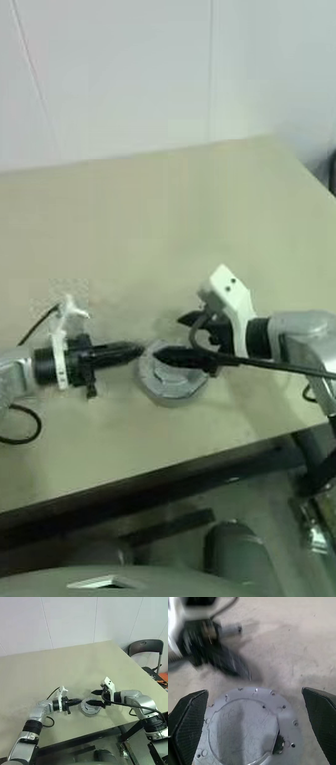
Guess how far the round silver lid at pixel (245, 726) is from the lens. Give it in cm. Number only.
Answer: 11.6
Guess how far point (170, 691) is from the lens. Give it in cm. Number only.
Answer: 20.9
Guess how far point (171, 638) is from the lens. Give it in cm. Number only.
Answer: 15.6
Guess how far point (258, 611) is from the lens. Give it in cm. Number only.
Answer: 29.1
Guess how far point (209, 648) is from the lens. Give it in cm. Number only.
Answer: 16.3
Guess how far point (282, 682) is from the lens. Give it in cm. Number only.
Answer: 17.5
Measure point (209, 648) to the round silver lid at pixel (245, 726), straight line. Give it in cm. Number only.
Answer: 10.1
